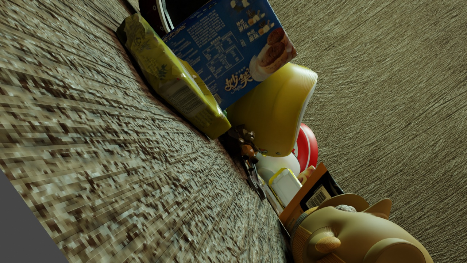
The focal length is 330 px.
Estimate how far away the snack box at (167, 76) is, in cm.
44.9
